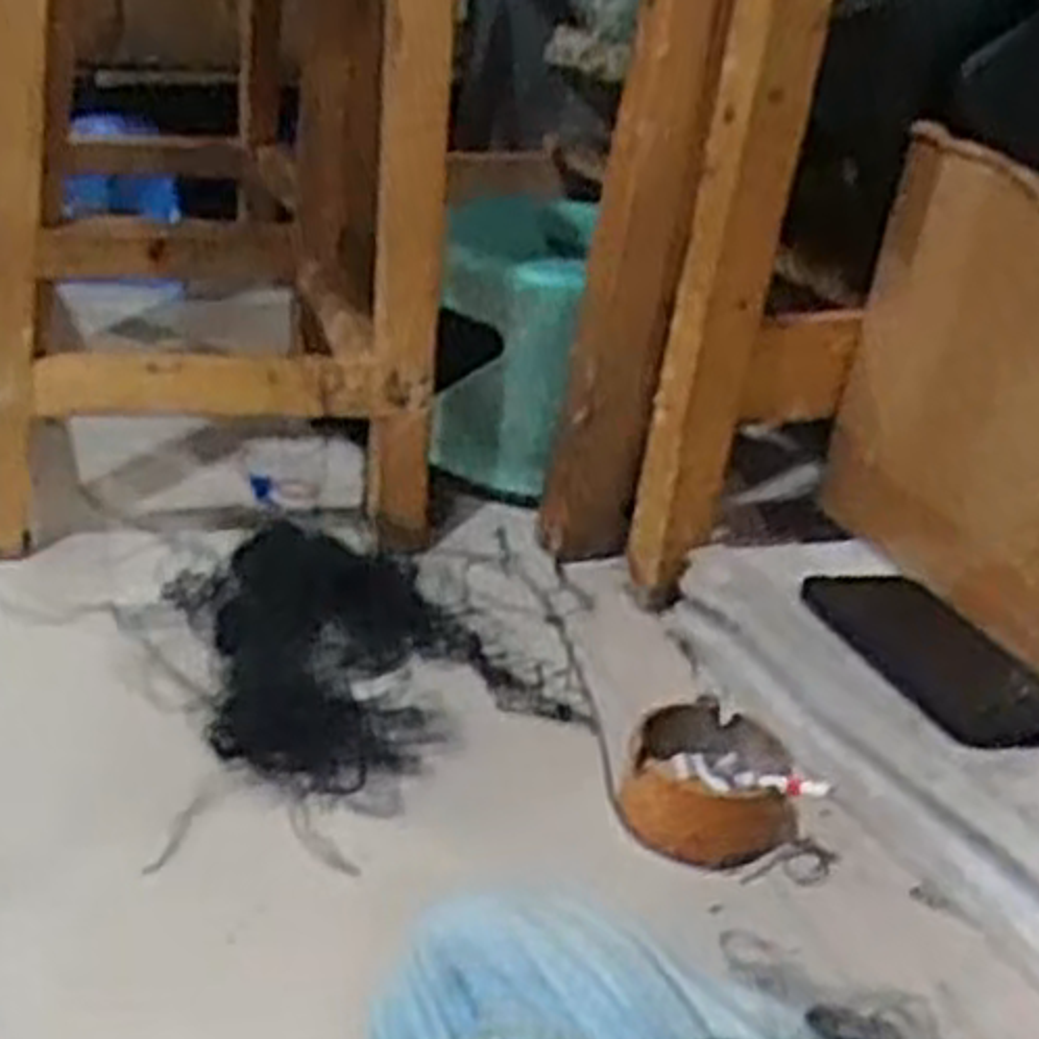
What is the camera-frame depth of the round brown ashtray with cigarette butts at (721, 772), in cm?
75.9
